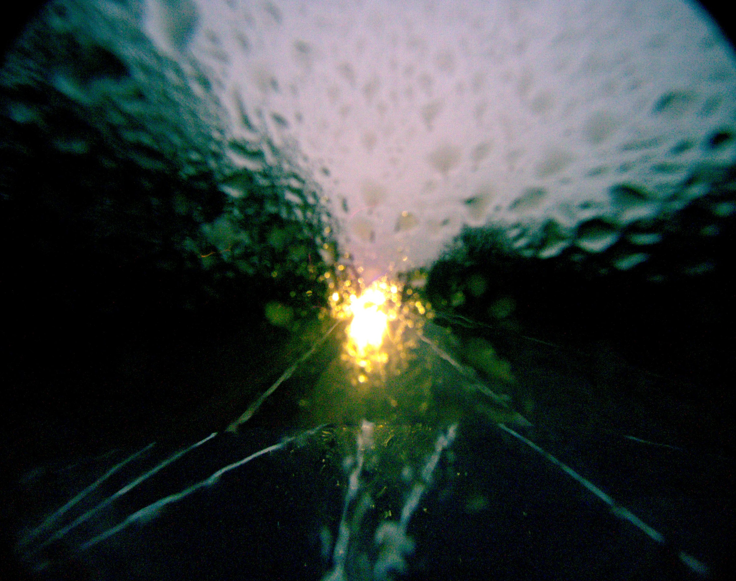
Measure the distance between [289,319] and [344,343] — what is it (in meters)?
11.4

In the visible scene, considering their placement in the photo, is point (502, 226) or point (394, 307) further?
point (502, 226)

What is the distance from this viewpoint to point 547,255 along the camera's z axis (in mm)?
23323

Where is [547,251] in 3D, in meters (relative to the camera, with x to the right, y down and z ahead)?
(16.52, -3.89, 23.94)

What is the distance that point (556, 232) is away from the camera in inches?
885

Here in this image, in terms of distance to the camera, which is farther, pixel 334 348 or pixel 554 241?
pixel 554 241

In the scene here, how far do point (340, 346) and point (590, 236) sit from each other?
108 feet

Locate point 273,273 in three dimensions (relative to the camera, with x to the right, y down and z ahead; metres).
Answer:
(-8.68, -1.81, 23.45)

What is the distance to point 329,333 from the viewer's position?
35.1 ft

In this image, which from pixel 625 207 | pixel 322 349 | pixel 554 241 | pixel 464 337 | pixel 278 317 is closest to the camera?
pixel 322 349

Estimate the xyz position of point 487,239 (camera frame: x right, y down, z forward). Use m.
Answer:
(14.10, -6.41, 30.92)

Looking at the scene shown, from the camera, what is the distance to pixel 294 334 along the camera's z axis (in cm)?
1130

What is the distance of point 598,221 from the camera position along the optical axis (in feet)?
89.5

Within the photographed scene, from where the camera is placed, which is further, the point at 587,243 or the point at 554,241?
the point at 587,243

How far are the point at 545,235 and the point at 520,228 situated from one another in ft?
9.65

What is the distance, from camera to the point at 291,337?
10.8m

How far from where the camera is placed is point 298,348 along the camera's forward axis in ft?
27.2

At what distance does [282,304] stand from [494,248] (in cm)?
2398

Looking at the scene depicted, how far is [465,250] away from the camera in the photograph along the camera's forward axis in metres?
31.7

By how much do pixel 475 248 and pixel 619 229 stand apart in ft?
45.9

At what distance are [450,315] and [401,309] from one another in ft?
20.2

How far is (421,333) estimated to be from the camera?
9.87 meters

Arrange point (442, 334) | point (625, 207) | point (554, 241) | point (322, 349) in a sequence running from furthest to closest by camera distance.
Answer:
point (625, 207) → point (554, 241) → point (442, 334) → point (322, 349)
